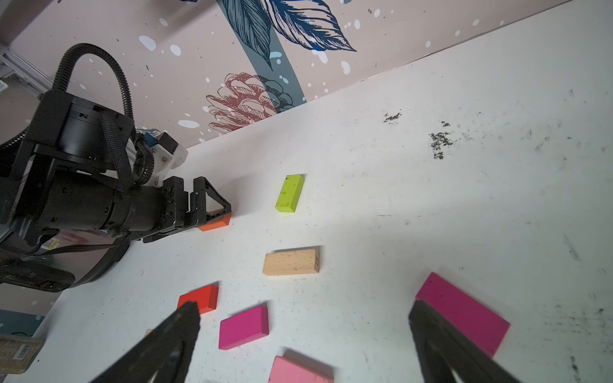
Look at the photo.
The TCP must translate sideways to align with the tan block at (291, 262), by 2 centimetres to the left.
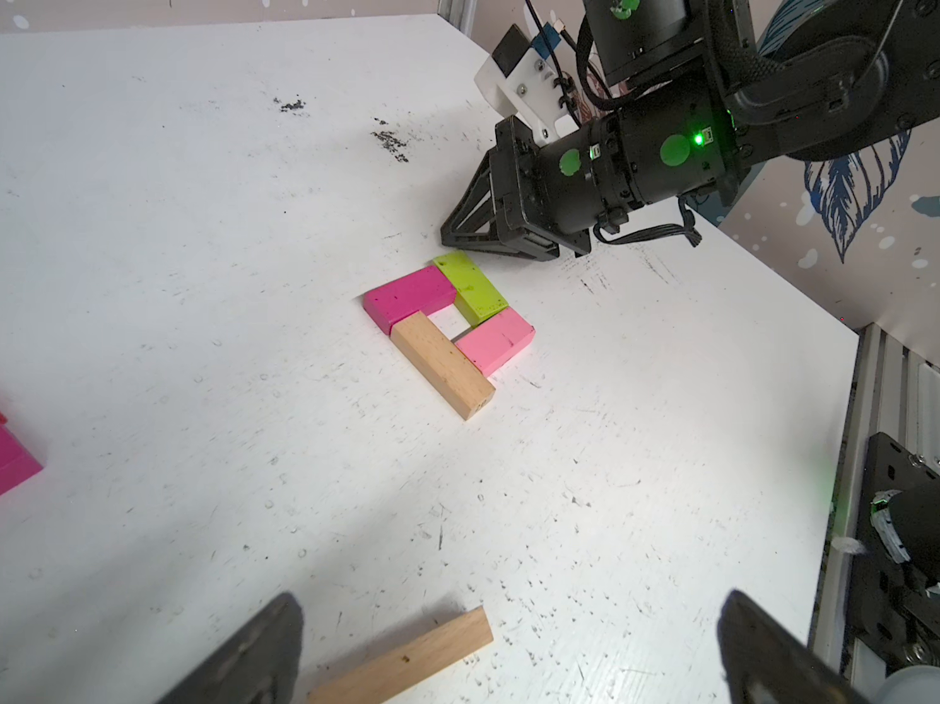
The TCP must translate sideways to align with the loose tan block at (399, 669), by 4 centimetres to the left.
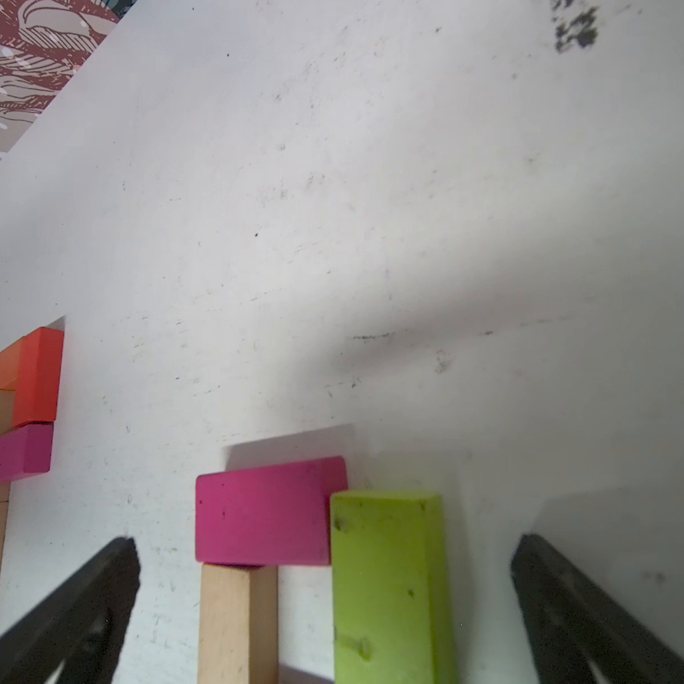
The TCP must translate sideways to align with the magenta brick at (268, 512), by 2 centimetres to the left.
